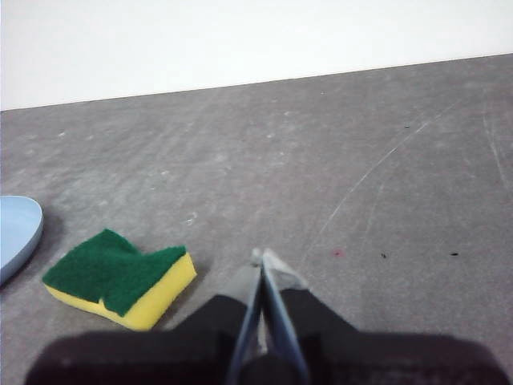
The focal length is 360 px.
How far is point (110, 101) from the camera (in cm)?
83.1
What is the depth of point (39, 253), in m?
0.377
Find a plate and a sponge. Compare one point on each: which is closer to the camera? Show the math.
Plate: pixel (18, 232), depth ≈ 40.4 cm
Sponge: pixel (119, 277), depth ≈ 27.6 cm
Comparison: 27.6 < 40.4
Closer: sponge
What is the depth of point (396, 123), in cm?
50.3
